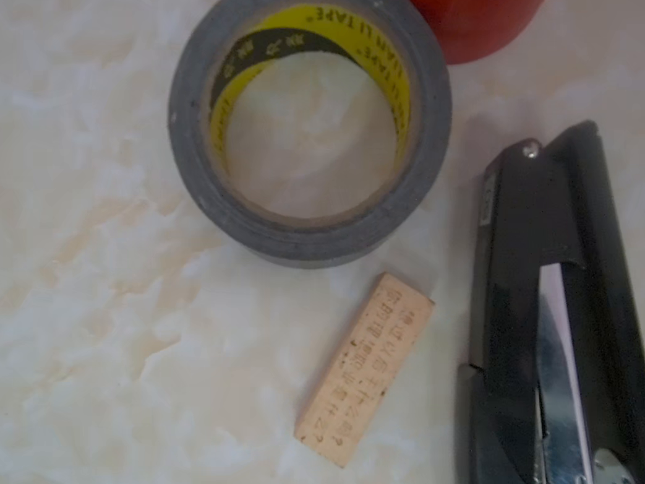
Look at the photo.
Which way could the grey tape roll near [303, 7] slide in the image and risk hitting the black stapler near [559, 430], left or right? right
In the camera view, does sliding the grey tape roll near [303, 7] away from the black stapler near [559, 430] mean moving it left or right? left
